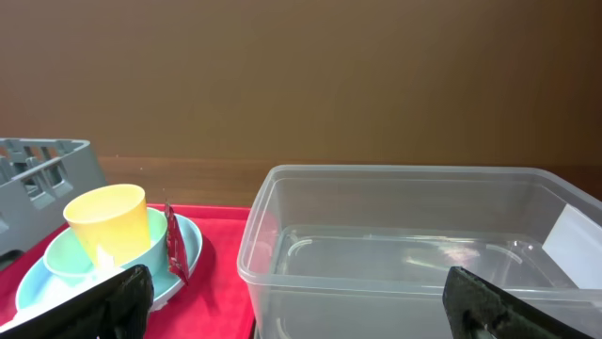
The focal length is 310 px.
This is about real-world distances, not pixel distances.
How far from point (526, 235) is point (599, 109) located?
0.35 m

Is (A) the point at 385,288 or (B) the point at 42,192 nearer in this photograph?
(A) the point at 385,288

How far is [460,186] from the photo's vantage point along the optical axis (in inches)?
13.68

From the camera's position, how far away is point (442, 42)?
19.88 inches

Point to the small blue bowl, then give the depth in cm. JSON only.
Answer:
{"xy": [61, 256], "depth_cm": 31.3}

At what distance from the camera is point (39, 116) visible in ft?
2.08

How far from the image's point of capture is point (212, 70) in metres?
0.56

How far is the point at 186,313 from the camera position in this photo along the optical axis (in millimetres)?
296

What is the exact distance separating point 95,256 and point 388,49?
50.8 centimetres

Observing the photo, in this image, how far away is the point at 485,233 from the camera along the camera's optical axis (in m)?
0.37

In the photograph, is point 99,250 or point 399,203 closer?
point 99,250

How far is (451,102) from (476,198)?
0.830ft

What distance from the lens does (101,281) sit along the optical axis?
0.29 m

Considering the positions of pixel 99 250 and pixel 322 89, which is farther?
pixel 322 89

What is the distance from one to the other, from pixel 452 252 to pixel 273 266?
0.21m

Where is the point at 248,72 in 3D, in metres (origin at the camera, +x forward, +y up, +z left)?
(0.556, 0.176, 0.090)

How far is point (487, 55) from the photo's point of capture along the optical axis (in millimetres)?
505

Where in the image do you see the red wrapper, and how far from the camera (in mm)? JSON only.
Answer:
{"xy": [174, 247], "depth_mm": 311}

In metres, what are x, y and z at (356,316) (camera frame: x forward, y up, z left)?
(0.225, -0.110, -0.043)
